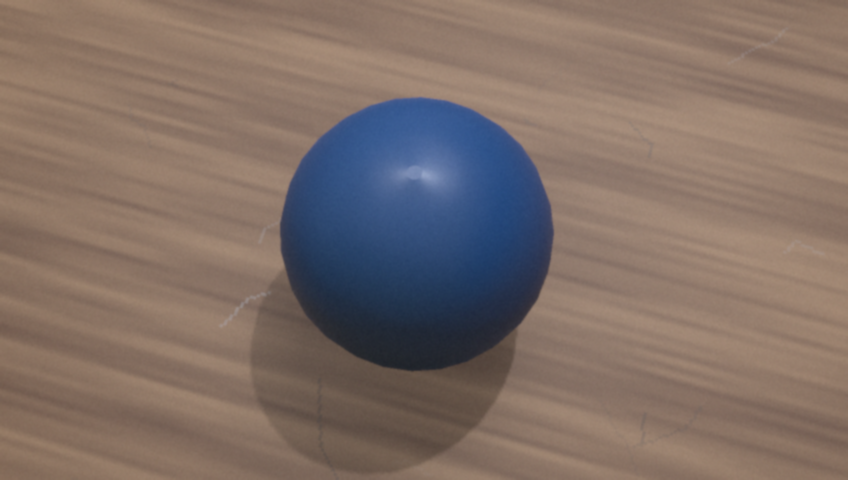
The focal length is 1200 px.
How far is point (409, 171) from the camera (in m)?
0.225
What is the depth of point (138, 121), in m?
0.295
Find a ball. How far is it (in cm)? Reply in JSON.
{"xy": [416, 234], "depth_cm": 22.3}
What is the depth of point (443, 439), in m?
0.262
